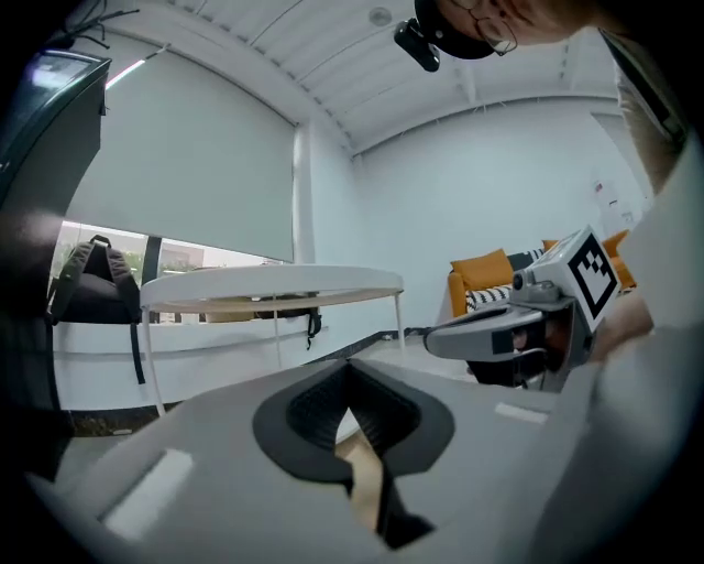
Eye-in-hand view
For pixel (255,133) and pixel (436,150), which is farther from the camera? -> pixel (436,150)
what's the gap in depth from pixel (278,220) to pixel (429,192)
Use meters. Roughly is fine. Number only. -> 0.6
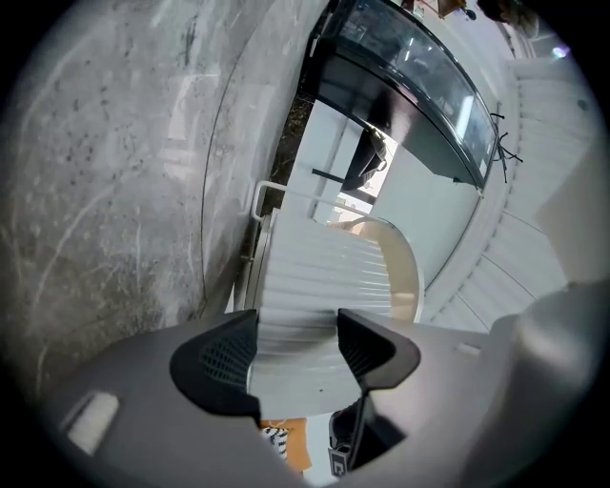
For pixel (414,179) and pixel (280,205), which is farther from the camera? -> pixel (414,179)
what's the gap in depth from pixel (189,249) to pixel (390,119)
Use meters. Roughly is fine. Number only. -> 0.4
